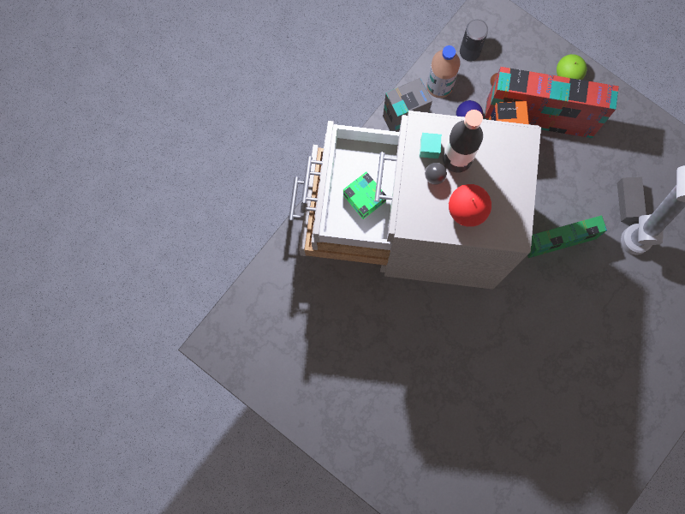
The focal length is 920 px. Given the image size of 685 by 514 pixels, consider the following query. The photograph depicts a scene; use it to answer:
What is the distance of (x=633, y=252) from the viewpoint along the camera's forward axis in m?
2.207

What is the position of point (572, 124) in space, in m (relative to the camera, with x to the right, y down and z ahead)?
(0.554, -0.319, 2.221)

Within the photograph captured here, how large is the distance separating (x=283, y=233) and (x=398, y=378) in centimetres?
44.4

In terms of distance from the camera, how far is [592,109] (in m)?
2.108

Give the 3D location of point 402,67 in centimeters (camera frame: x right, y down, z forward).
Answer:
(21.6, -67.8, 329.2)

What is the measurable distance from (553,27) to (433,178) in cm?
178.3

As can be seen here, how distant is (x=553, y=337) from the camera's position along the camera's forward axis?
2.188 m

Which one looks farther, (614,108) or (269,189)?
(269,189)

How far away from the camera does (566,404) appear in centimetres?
215.8

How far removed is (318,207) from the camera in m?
1.899

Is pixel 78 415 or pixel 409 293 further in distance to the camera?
pixel 78 415

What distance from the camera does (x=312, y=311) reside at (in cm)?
220.0

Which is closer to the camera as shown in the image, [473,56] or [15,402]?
[473,56]

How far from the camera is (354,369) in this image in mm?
2173

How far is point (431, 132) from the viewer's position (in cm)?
183.4

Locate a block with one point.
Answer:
(430, 145)

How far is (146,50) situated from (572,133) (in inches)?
66.51

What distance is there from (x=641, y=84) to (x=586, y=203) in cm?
122.8
